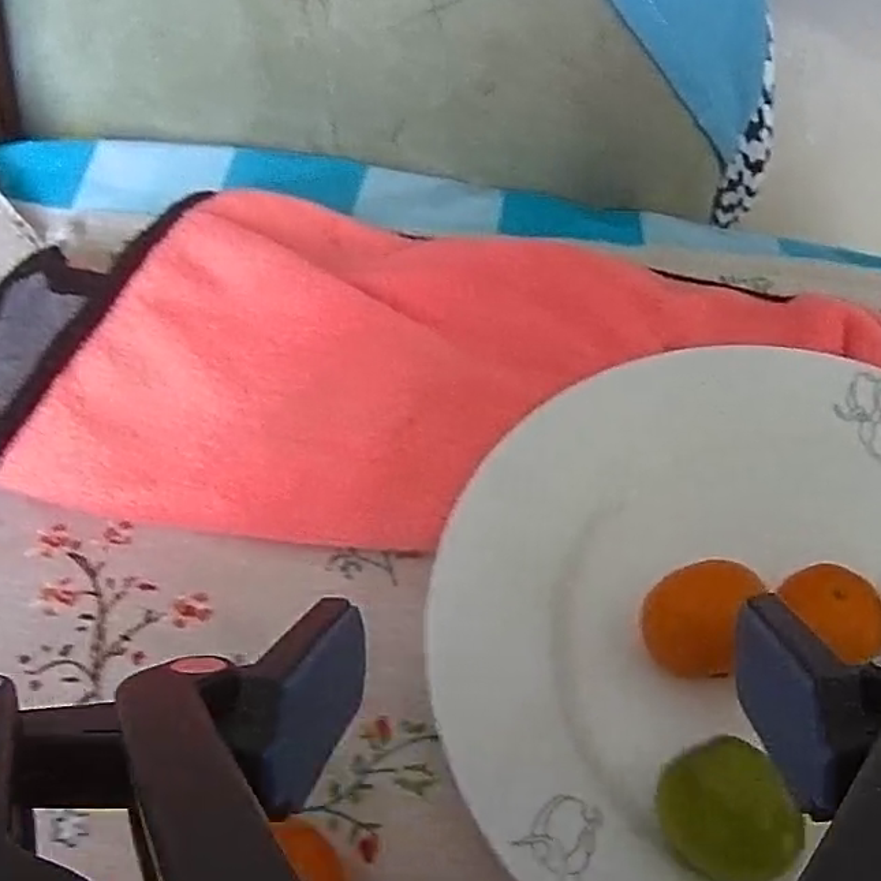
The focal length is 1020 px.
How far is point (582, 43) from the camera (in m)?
0.363
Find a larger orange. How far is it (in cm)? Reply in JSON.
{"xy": [686, 622], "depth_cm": 23.1}
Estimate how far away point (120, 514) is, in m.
0.251
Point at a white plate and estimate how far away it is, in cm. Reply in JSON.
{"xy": [784, 462], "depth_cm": 29.6}
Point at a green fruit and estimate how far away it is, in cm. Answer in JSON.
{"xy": [731, 818], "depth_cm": 19.6}
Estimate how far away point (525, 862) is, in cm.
19.5
